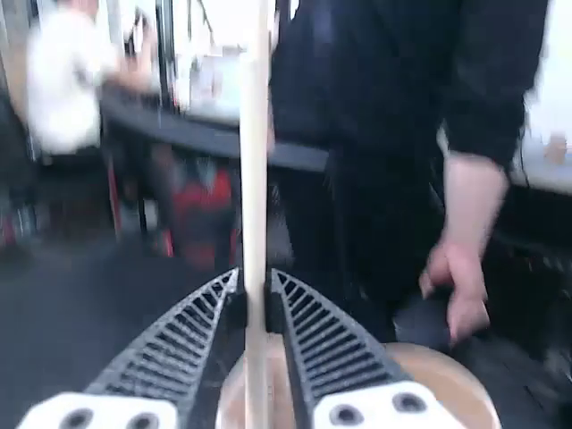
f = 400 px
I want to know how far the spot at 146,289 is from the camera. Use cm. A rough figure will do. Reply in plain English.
The spot at 146,289 sits 56 centimeters from the camera.

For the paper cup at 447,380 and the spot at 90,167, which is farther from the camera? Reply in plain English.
Seen from the camera, of the paper cup at 447,380 and the spot at 90,167 the further one is the spot at 90,167.

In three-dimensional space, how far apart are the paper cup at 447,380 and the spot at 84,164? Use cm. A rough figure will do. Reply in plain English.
Going straight from the paper cup at 447,380 to the spot at 84,164 covers 181 centimeters.

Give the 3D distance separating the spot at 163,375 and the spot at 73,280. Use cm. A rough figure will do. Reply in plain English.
Straight-line distance, the spot at 163,375 to the spot at 73,280: 56 centimeters.

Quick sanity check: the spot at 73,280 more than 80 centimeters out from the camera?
No.

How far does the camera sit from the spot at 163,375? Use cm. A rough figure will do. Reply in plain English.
The distance from the camera to the spot at 163,375 comes out to 8 centimeters.

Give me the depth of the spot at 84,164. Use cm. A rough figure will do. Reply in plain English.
The distance from the camera to the spot at 84,164 comes out to 172 centimeters.

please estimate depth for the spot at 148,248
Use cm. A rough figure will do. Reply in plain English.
The distance between the lens and the spot at 148,248 is 65 centimeters.

